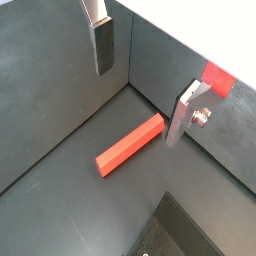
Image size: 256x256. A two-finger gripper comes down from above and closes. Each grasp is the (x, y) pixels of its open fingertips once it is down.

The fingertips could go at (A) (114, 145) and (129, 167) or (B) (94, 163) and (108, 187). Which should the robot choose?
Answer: A

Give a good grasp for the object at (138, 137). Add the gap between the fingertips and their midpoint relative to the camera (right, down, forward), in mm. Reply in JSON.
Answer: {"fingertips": [[124, 131], [142, 165]], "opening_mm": 71, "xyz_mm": [16, 28, 321]}

